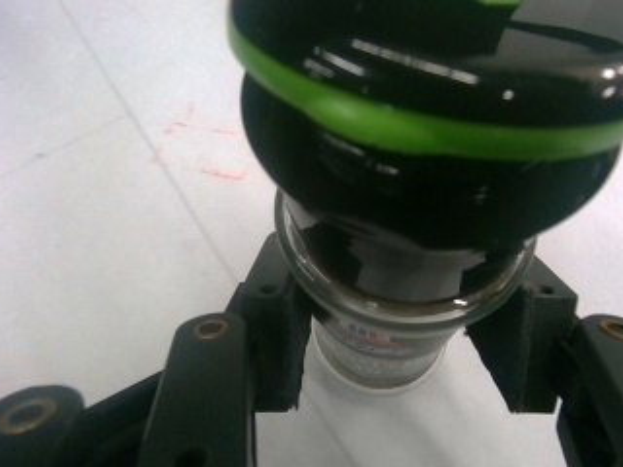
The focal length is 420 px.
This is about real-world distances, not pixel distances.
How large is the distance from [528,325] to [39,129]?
0.718 ft

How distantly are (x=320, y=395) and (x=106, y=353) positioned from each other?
7.6cm

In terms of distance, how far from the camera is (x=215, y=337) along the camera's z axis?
6.6 cm

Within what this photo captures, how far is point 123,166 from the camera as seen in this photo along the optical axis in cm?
19.0

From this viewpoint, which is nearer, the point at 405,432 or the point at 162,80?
the point at 405,432

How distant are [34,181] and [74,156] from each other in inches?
0.75

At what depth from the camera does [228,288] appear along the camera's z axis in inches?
6.25

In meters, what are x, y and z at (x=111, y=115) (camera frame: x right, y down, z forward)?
(-0.092, -0.055, 0.204)

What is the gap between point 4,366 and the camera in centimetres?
15.4

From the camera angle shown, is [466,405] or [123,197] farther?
[123,197]

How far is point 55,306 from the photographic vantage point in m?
0.163

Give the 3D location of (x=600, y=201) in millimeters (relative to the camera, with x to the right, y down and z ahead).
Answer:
(116, -13, 159)

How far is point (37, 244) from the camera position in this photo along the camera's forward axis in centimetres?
17.6

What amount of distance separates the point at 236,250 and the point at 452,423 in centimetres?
9.7

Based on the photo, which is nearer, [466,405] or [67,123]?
[466,405]

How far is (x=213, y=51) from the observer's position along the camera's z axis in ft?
0.718

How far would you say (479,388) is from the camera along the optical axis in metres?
0.133
